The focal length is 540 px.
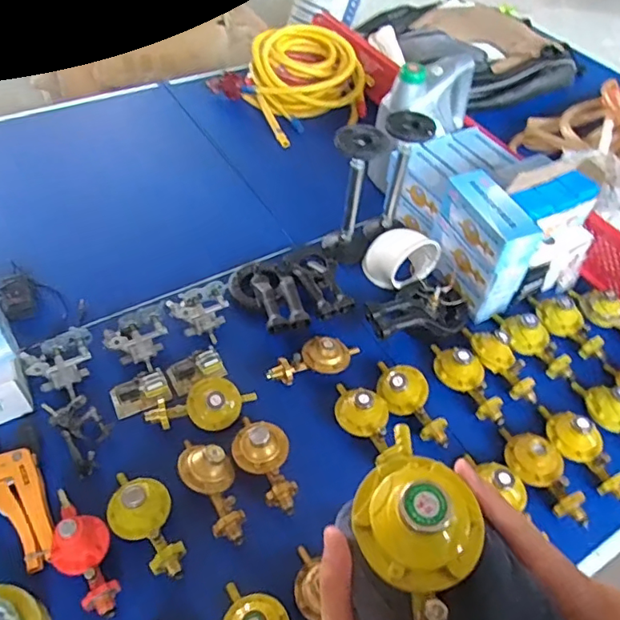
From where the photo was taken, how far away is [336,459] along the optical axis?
92.2 centimetres

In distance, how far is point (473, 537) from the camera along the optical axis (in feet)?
1.131

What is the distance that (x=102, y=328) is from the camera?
949mm

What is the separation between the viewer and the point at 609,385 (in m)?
0.975

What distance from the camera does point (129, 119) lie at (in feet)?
5.049

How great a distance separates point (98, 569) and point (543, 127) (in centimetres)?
139.9

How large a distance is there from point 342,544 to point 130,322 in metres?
0.723

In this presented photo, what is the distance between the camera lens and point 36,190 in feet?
4.804

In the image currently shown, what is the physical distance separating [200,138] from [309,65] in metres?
0.389

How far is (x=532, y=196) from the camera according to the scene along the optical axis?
3.342 feet

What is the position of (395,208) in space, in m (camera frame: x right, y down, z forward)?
(0.190, -0.225, 1.196)

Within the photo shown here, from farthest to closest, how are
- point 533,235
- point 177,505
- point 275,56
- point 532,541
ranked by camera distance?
point 275,56, point 533,235, point 177,505, point 532,541

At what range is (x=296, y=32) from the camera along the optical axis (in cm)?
156.6

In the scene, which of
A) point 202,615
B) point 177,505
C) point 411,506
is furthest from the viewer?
point 177,505

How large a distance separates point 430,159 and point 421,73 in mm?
175

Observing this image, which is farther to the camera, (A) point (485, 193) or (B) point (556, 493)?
(A) point (485, 193)

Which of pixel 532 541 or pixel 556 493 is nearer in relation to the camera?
pixel 532 541

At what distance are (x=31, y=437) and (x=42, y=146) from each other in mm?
946

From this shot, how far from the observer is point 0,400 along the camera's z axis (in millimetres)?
833

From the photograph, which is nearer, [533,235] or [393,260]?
[533,235]

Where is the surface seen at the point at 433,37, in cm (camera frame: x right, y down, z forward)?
(41.0, -90.3, 178.1)

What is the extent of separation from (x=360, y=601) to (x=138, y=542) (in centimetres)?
50.4

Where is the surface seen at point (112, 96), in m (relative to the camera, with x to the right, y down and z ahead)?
(-0.567, -0.613, 1.546)
